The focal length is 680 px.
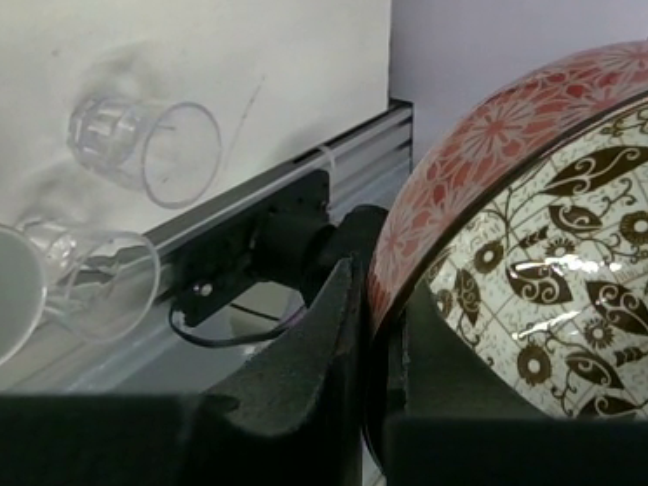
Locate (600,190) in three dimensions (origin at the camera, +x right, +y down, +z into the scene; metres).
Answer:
(0.068, -0.013, 0.161)

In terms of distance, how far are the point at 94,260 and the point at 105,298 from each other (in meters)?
0.026

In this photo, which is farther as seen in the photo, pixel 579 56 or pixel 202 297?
pixel 202 297

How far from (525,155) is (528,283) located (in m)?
0.076

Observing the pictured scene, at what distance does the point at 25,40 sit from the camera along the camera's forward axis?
38.6cm

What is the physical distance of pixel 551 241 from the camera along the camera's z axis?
0.168 metres

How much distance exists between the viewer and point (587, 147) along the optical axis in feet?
0.496

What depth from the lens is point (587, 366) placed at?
174 mm

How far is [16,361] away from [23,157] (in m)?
0.126

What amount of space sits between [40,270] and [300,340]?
266 millimetres

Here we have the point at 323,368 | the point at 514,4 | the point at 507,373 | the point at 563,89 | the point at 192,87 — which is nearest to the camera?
the point at 323,368

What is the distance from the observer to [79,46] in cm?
41.6

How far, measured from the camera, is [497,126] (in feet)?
0.373

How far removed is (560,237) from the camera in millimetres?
168

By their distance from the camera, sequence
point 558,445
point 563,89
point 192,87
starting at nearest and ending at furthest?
point 558,445 → point 563,89 → point 192,87

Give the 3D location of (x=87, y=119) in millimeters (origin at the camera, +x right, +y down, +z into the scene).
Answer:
(-141, -75, 428)

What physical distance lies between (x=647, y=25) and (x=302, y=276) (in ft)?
1.337

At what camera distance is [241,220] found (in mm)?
578

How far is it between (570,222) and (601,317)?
0.096 ft

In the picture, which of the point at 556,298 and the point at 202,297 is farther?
the point at 202,297

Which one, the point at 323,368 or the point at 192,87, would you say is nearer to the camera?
the point at 323,368

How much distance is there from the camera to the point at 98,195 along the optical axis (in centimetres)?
46.2

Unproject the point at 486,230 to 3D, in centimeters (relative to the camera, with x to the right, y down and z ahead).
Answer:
(3.9, -0.3, 15.9)
